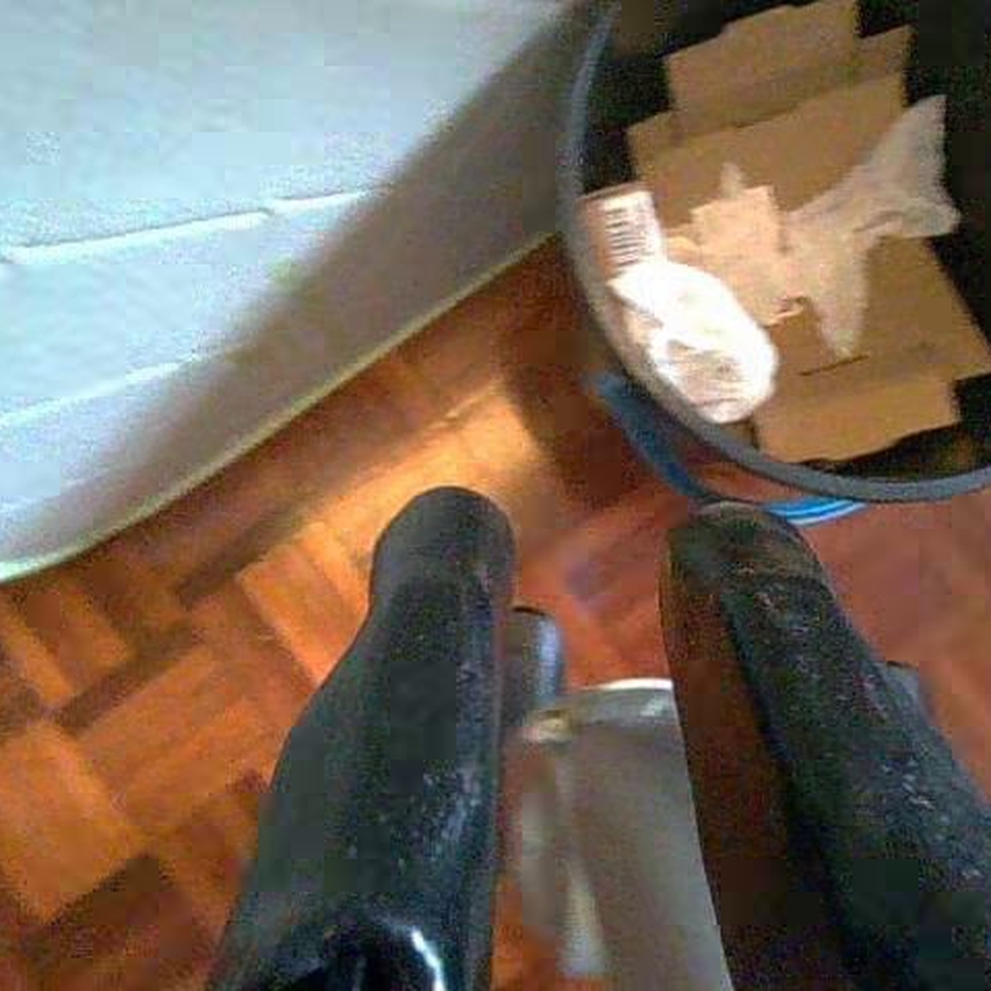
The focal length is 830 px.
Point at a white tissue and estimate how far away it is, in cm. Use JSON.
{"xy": [709, 349], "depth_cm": 46.3}
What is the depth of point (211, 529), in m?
0.635
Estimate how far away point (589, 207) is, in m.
0.459
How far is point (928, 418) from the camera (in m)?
0.443
